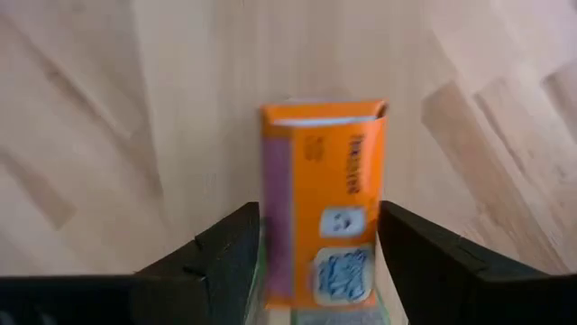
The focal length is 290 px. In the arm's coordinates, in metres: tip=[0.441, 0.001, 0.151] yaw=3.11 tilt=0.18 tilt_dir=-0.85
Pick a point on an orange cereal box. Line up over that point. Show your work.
Orange cereal box: pixel (323, 199)
Where the gripper would land: (323, 212)
Offset right in the picture ≈ 0.001 m
Offset up in the picture ≈ 0.011 m
Picture right, in the arm's axes = (cos(yaw), sin(yaw)) = (cos(3.11), sin(3.11)) = (-1.000, 0.032)
Picture up, in the arm's axes = (-sin(yaw), cos(yaw)) = (-0.032, -1.000)
Move = offset right × picture right + offset up × picture up = 0.001 × (-1.000, 0.032) + 0.011 × (-0.032, -1.000) = (-0.001, -0.011) m
Target = tip + move = (0.441, 0.001) + (-0.001, -0.011) = (0.440, -0.010) m
Distance to move = √((-0.001)² + (-0.011)²) = 0.011 m
Lined up to begin with (within 0.02 m)? 0.011 < 0.02, so yes
